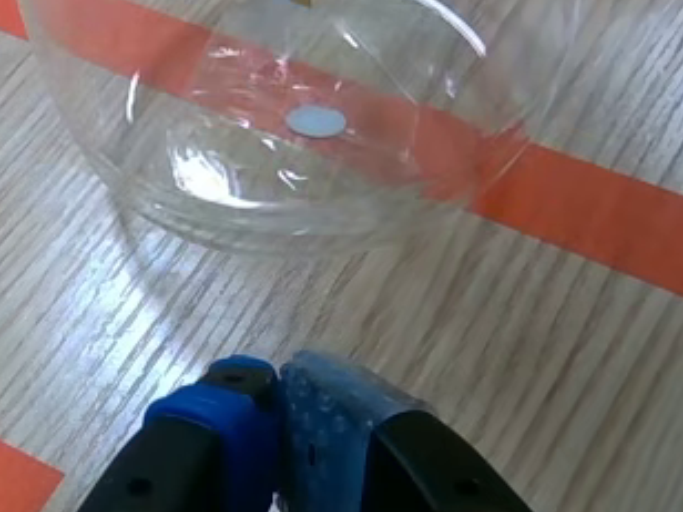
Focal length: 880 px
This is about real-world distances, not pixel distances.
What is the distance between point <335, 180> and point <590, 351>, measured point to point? 57 millimeters
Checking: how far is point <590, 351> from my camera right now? I'd say 150 millimeters.
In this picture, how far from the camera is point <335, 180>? About 175 millimeters.
